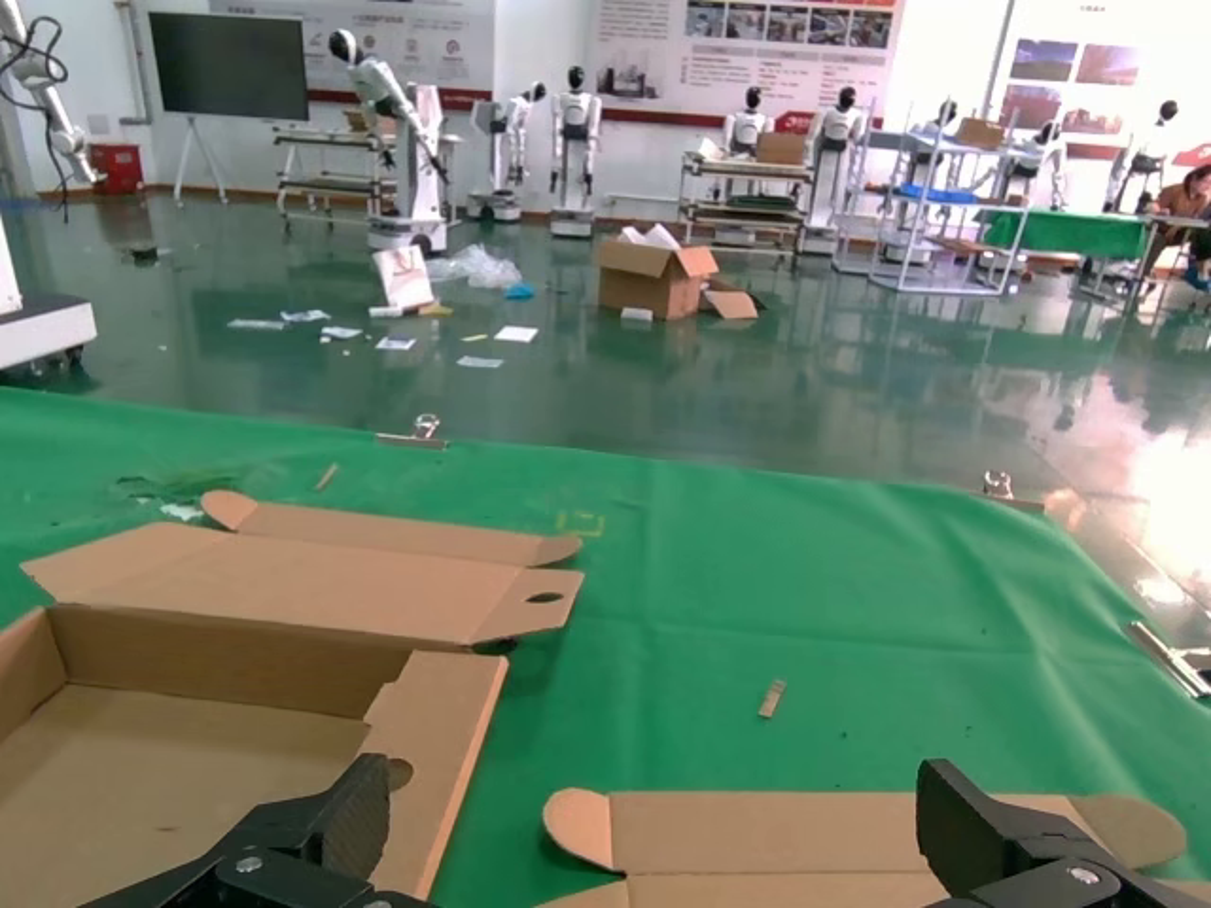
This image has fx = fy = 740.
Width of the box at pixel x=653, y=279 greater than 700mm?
No.
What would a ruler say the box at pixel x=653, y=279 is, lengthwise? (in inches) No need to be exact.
22in.
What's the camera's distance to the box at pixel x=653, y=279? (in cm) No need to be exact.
408cm.
